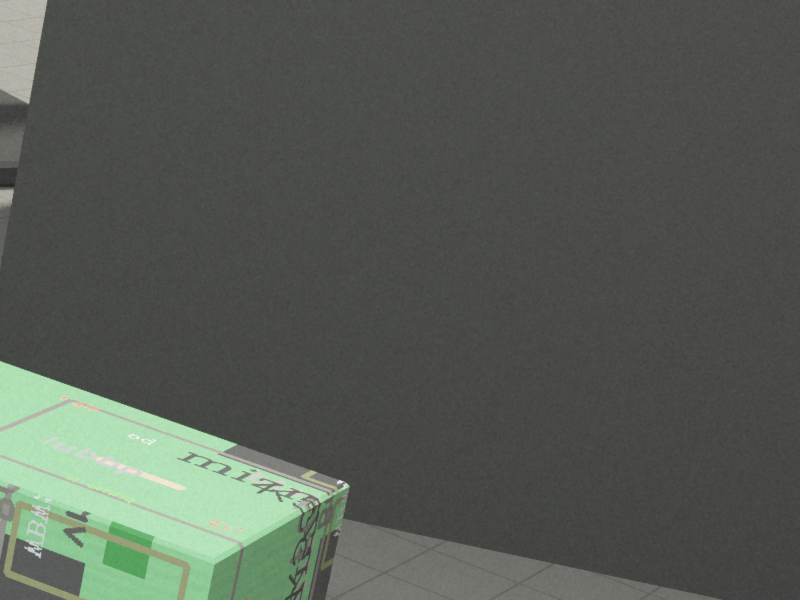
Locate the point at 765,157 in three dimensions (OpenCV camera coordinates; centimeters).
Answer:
(9.6, -3.7, 74.7)

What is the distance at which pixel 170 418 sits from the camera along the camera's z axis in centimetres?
77.4

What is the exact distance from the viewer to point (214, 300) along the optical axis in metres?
0.765

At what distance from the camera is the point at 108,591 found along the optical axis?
1.760ft

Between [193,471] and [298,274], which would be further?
[298,274]

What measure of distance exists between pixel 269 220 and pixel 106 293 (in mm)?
49

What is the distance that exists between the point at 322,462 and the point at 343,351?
1.27 inches

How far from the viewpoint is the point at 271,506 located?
0.559 metres

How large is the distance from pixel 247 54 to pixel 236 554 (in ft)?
0.786

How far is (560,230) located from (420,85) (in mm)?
54

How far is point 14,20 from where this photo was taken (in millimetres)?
1311

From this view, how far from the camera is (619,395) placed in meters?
0.767

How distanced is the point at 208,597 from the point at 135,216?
24.6 cm

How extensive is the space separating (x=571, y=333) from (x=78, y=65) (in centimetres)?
14.9

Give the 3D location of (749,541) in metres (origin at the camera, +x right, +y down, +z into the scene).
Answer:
(0.095, 0.066, 0.776)

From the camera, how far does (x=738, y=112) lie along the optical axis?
74.4cm

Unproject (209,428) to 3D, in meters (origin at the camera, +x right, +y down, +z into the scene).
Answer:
(-0.052, 0.035, 0.775)

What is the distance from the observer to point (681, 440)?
0.769 metres

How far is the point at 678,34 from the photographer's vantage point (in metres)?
0.740

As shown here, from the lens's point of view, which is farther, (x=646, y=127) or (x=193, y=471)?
(x=646, y=127)

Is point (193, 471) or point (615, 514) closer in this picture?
point (193, 471)
